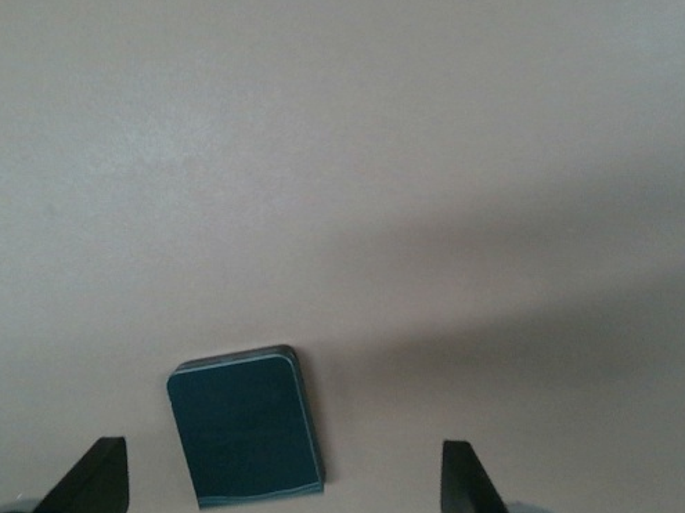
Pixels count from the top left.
The span of the phone from edge to edge is 7.4 cm.
Looking through the camera, the phone is about 29.0 cm away.
